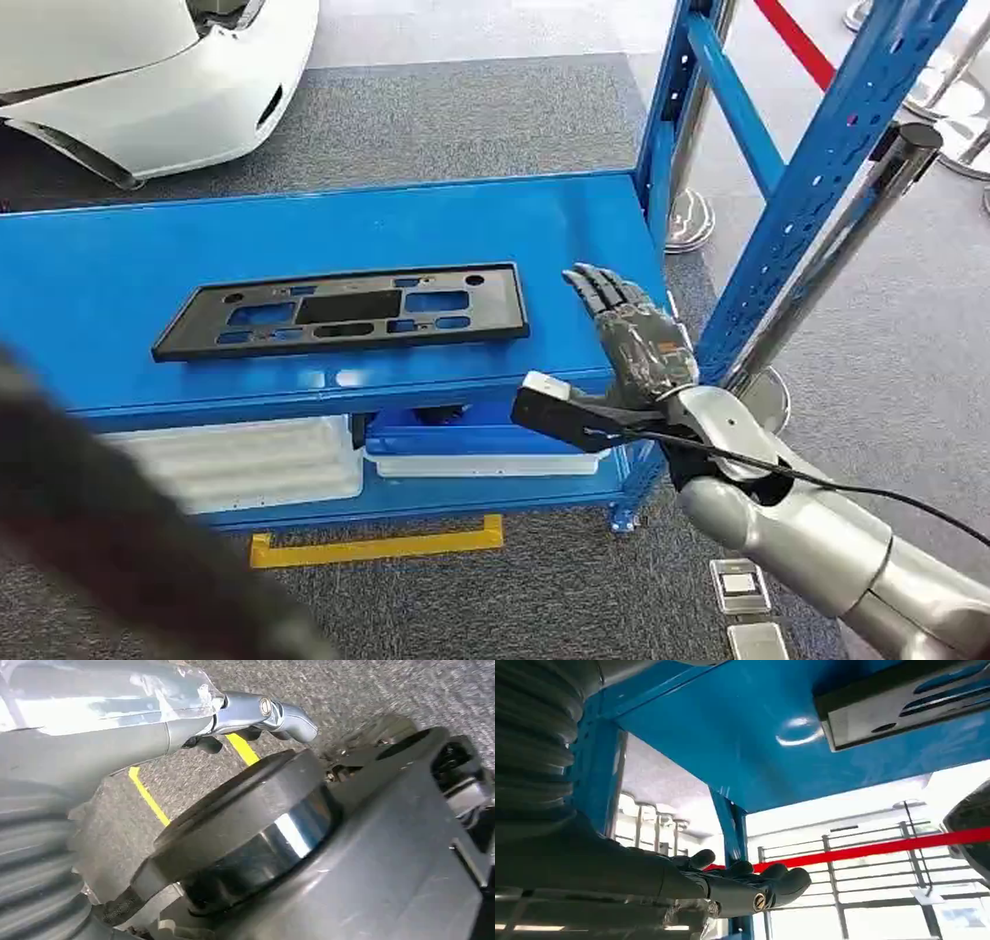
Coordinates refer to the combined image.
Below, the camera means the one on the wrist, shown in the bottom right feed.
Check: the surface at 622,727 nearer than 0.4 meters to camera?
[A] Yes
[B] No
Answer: A
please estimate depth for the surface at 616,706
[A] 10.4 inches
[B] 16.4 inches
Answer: A
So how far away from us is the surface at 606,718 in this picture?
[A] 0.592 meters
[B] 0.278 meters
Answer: B
